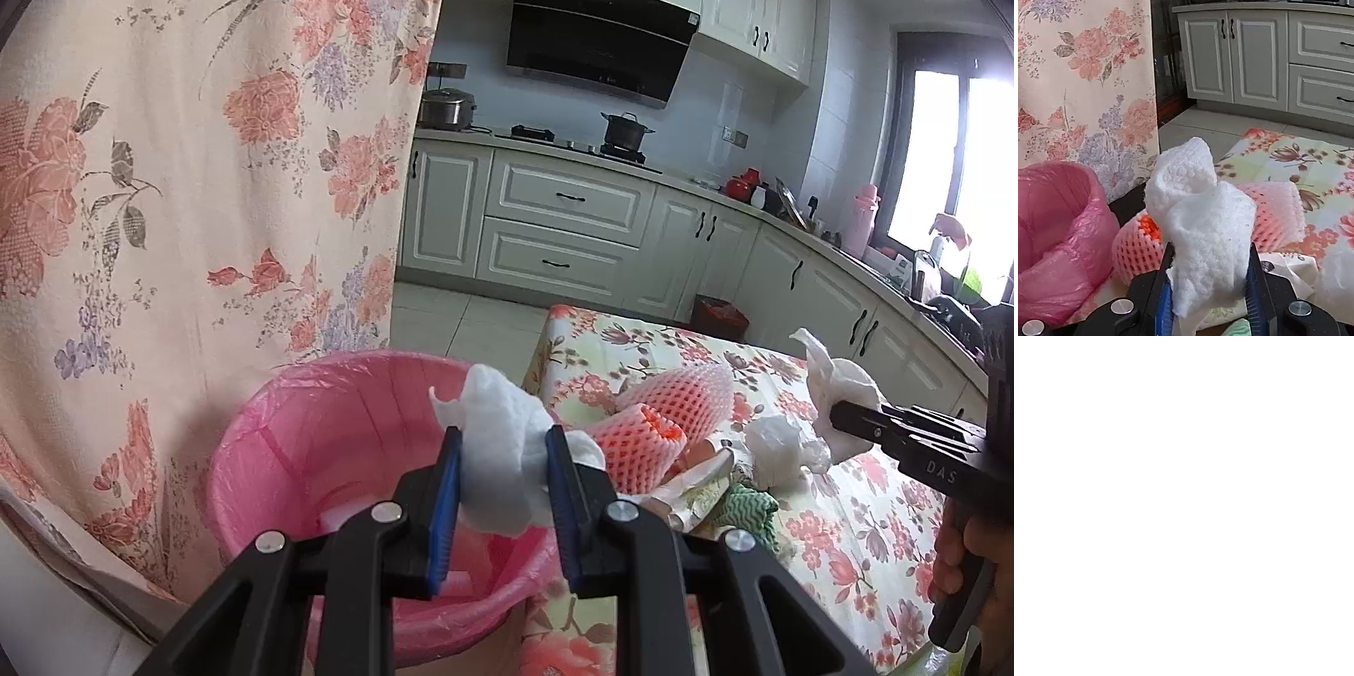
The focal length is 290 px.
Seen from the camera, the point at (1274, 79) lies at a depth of 1.7 m.
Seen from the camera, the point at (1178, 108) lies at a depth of 2.2 m.
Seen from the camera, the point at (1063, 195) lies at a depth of 0.4 m.
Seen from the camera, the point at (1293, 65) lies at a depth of 1.6 m.
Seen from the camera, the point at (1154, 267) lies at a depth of 0.3 m.
